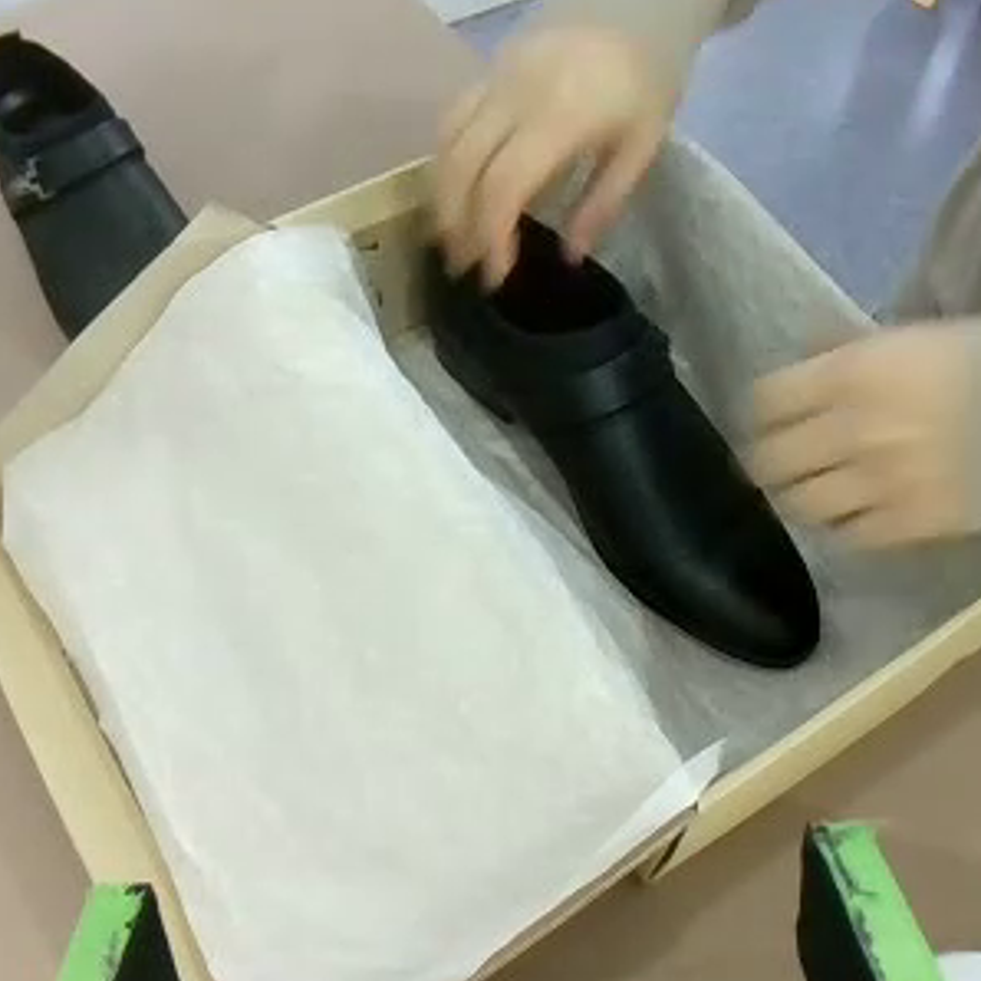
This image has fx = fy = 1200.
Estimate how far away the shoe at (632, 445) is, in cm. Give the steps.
Actual span ~ 7.3 cm
Endpoints: (570, 496), (690, 399)
Span in pixels = sqrt((690 - 570)**2 + (496 - 399)**2) = 154 px
Depth = focal length * actual span / span in pixels = 1200 * 7.3 / 154 = 56.9 cm
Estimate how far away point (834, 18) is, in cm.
242.6
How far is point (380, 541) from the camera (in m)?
0.482
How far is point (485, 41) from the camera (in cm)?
229.5
